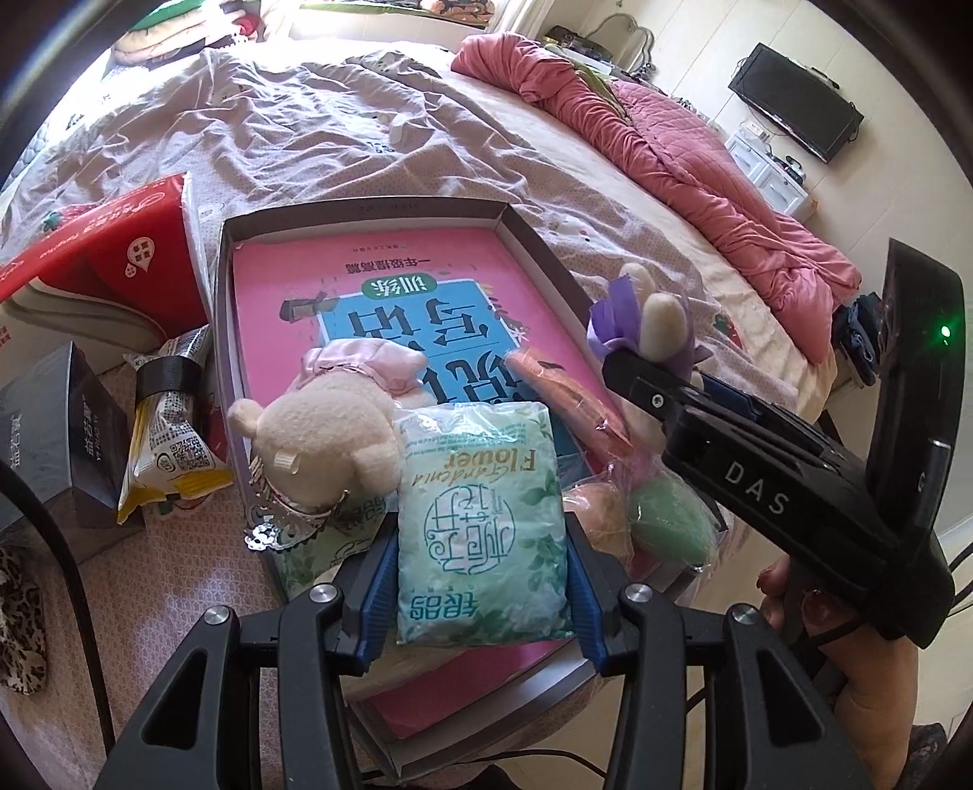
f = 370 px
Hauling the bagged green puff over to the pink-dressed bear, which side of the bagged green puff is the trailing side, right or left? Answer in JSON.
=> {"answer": "right"}
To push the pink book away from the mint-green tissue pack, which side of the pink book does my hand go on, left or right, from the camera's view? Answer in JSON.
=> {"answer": "right"}
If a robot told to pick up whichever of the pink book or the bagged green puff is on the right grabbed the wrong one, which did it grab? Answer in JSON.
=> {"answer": "the pink book"}
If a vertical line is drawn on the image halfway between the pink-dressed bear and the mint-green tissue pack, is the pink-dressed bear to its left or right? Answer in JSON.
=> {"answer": "left"}
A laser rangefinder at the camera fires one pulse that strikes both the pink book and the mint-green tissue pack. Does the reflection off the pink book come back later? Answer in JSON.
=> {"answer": "yes"}
